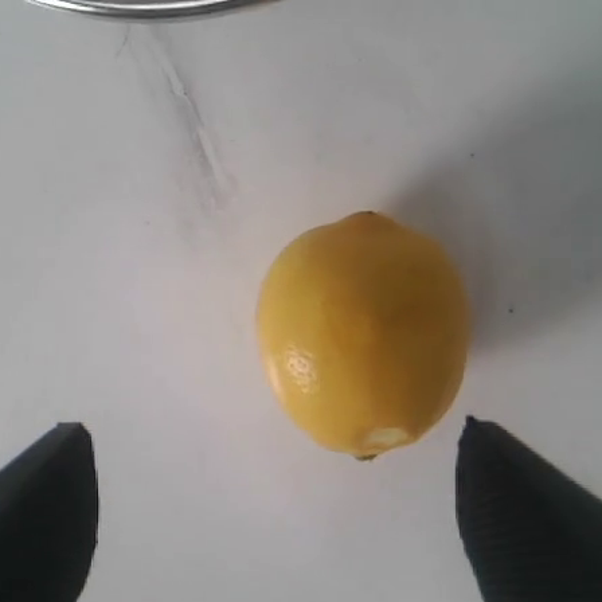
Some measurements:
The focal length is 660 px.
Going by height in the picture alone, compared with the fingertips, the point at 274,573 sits lower.
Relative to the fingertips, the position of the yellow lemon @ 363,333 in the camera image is higher.
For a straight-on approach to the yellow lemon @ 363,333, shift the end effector 2.1 centimetres to the right and 0.9 centimetres up.
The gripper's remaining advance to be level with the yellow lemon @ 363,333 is 4.0 centimetres.
